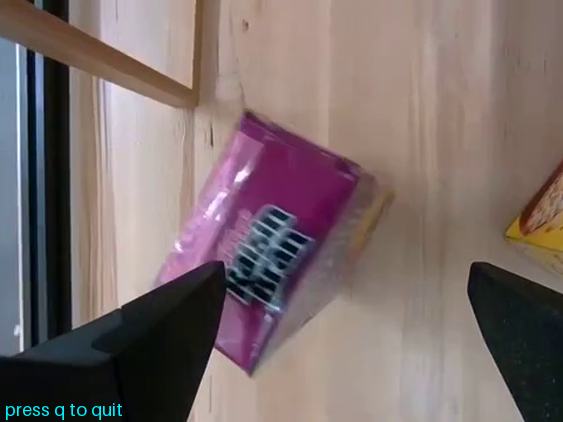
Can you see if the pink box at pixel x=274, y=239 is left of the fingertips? Yes
